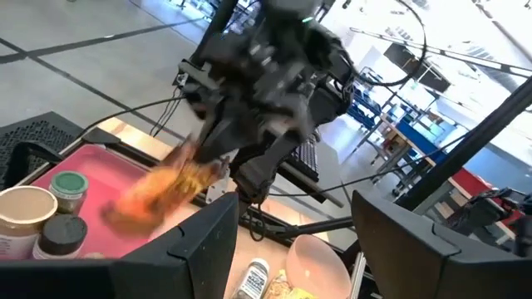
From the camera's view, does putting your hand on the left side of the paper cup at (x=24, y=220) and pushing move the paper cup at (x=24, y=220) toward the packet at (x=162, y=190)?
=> yes
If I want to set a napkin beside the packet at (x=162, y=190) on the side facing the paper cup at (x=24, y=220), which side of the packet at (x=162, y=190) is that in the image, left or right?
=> left
